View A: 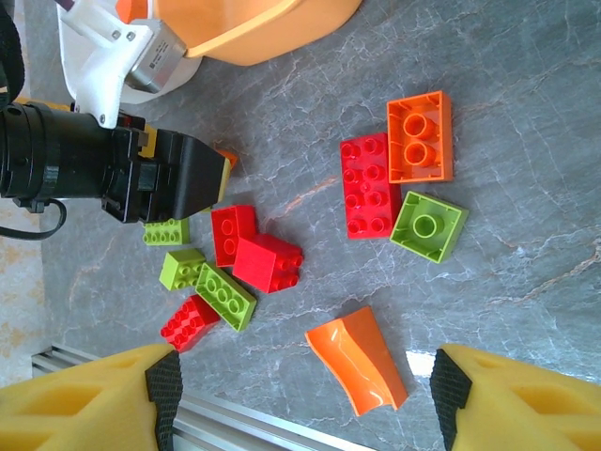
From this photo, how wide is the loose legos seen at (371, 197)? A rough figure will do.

That'd be about 0.03 metres.

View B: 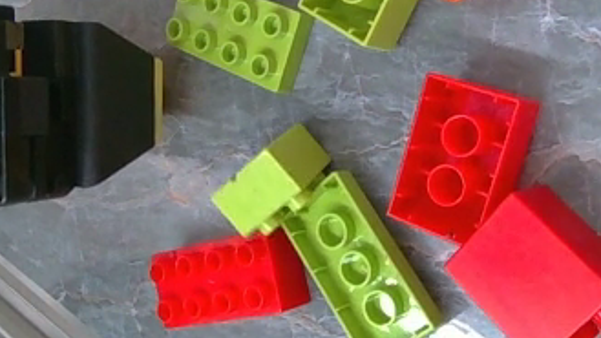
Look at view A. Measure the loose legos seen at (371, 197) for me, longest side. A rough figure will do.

Estimated 0.06 metres.

